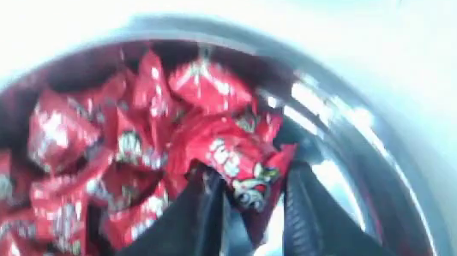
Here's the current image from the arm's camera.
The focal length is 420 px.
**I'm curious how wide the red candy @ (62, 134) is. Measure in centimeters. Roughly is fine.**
3 cm

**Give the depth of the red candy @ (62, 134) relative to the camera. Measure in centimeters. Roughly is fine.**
18 cm

